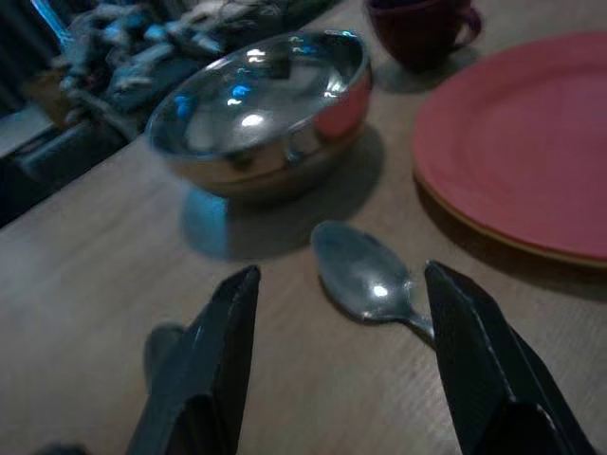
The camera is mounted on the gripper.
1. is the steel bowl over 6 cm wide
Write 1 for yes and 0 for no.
1
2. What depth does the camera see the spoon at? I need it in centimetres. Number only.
19.8
